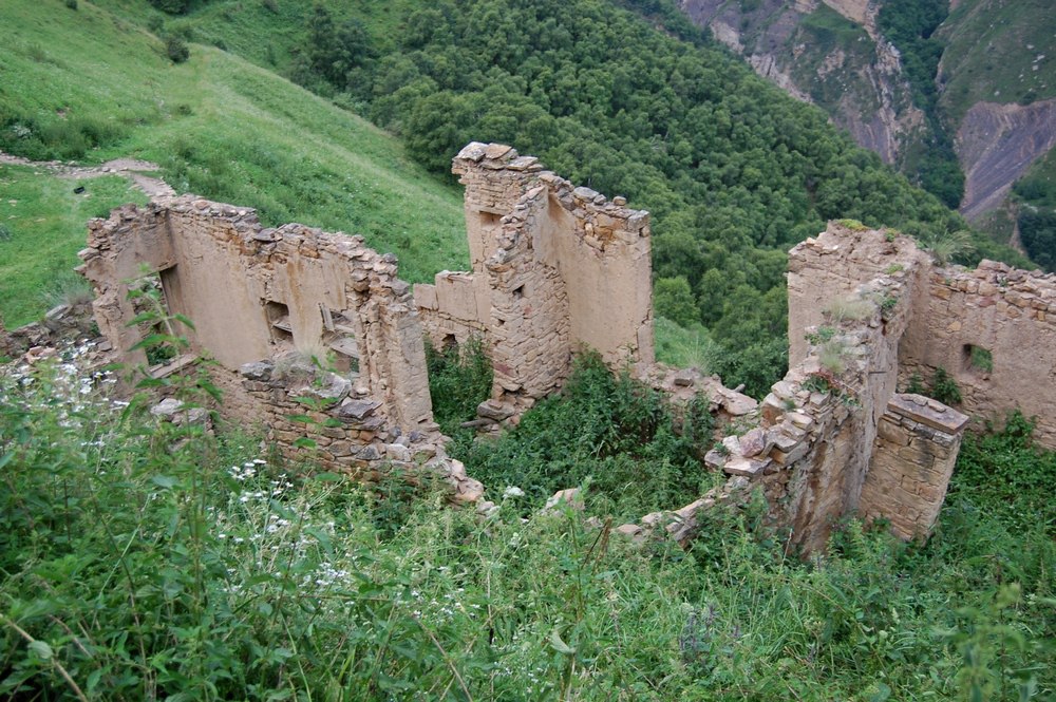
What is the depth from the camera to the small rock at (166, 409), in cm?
686.9
